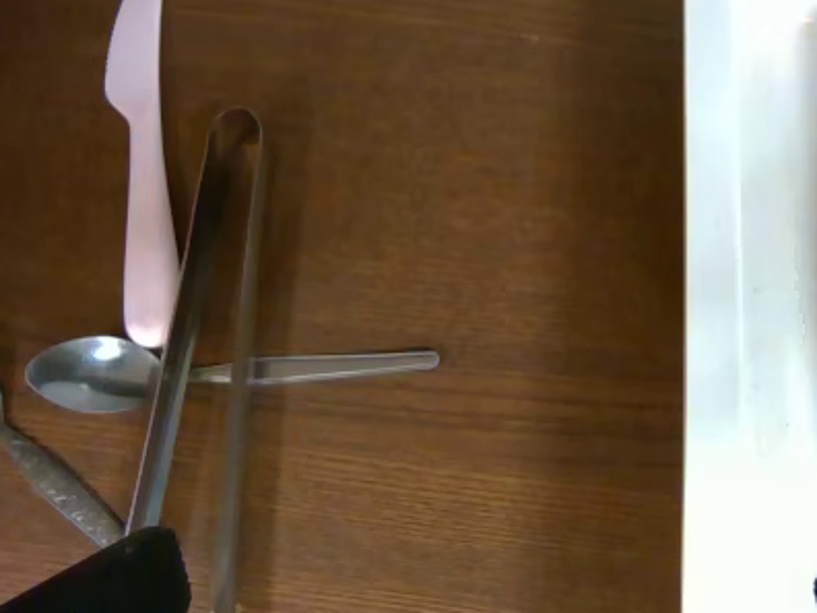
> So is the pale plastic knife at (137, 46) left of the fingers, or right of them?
Left
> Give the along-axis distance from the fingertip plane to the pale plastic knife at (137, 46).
230 mm
